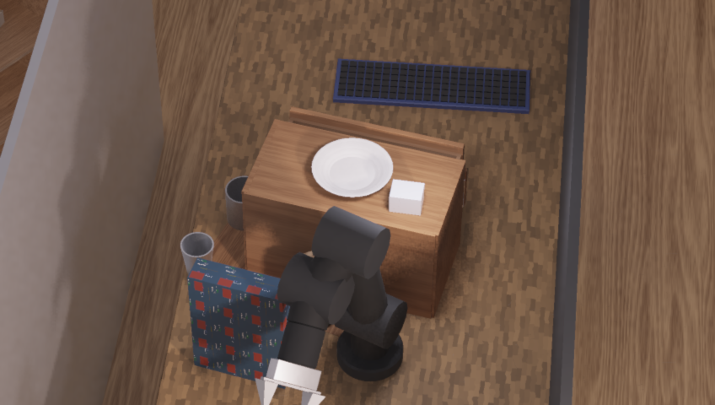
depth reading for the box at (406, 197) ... 13 ft
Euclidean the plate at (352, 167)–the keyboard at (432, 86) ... 2 ft
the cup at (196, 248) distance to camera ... 14 ft
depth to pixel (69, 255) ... 14 ft
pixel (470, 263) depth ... 14 ft
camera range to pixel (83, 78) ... 14 ft
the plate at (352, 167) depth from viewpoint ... 14 ft
